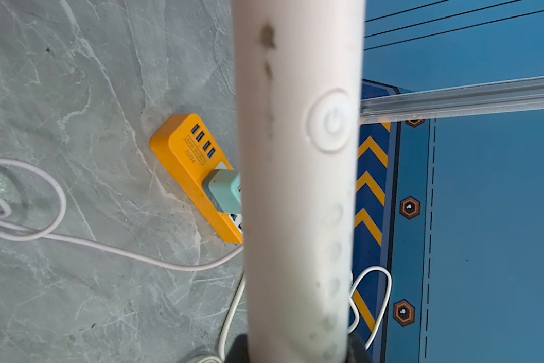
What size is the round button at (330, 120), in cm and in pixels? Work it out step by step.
Real size ≈ 1.0 cm
Endpoints: (330, 91), (330, 152)
Apparent size = 152 - 91 = 61 px
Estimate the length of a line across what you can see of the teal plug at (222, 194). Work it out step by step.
Real size ≈ 4.4 cm
Endpoints: (221, 168), (223, 212)
Apparent size = sqrt((223 - 221)^2 + (212 - 168)^2) = 44 px
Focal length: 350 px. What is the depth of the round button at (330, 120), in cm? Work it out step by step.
Distance from the camera = focal length * real size / apparent size = 350 * 1.0 / 61 = 5.7 cm
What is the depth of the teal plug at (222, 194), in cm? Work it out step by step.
Distance from the camera = focal length * real size / apparent size = 350 * 4.4 / 44 = 35.0 cm
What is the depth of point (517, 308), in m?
0.597
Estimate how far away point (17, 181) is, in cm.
25.9
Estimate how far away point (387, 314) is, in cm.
70.5
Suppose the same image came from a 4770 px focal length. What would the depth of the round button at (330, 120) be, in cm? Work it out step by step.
Distance from the camera = focal length * real size / apparent size = 4770 * 1.0 / 61 = 78.2 cm
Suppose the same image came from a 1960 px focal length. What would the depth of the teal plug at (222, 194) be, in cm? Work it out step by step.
Distance from the camera = focal length * real size / apparent size = 1960 * 4.4 / 44 = 196.0 cm
